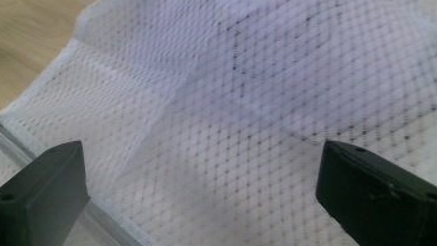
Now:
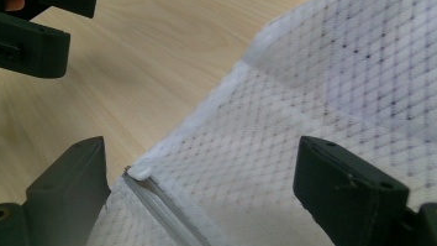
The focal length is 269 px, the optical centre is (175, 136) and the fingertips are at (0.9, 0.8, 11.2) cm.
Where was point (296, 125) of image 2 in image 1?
[108, 77]
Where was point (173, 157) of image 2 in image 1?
[21, 110]
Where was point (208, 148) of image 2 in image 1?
[46, 100]
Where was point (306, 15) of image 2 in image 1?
[112, 3]
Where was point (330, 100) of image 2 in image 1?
[129, 58]
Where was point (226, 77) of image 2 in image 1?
[63, 50]
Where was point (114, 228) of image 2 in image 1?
out of view
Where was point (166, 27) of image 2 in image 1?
[31, 21]
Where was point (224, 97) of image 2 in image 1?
[59, 63]
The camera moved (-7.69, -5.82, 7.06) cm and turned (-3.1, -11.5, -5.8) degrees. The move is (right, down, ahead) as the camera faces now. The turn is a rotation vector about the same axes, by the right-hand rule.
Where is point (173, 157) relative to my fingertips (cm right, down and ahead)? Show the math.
In image 1: (21, 110)
Lens distortion: small
With the camera's turn undone = (21, 110) rotated by (3.1, 11.5, 5.8) degrees = (89, 86)
Parallax in x = 89 − 173 = -84 px
Pixels from centre = 89 − 175 = -86 px
Depth = (focal length × move right − pixels from centre × move ahead) ÷ parallax = (269 × (-7.69) − (-86) × 7.06) ÷ (-84) = (-2068.61 − (-607.16)) ÷ (-84) = -1461.45 ÷ (-84) = 17.4 cm
Right of the camera = (x − centre x) × depth ÷ focal length = (173 − 175) × 17.4 ÷ 269 = -0.1 cm
Down from the camera = (y − centre y) × depth ÷ focal length = (157 − 136) × 17.4 ÷ 269 = 1.4 cm
Offset = (right, down, depth) − fingertips = (-0.1, 1.4, 17.4) − (0.9, 0.8, 11.2) = (-1.0, 0.6, 6.2) cm
Between the fingers? no
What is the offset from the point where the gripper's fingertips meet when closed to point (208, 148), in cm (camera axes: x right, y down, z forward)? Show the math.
In image 1: (46, 100)
Lens distortion: small
With the camera's turn undone = (46, 100) rotated by (3.1, 11.5, 5.8) degrees = (111, 79)
Parallax in x = 111 − 208 = -97 px
Pixels from centre = 111 − 175 = -64 px
Depth = (focal length × move right − pixels from centre × move ahead) ÷ parallax = (269 × (-7.69) − (-64) × 7.06) ÷ (-97) = (-2068.61 − (-451.84)) ÷ (-97) = -1616.77 ÷ (-97) = 16.7 cm
Right of the camera = (x − centre x) × depth ÷ focal length = (208 − 175) × 16.7 ÷ 269 = 2.0 cm
Down from the camera = (y − centre y) × depth ÷ focal length = (148 − 136) × 16.7 ÷ 269 = 0.7 cm
Offset = (right, down, depth) − fingertips = (2.0, 0.7, 16.7) − (0.9, 0.8, 11.2) = (1.1, -0.1, 5.5) cm
Between the fingers? no
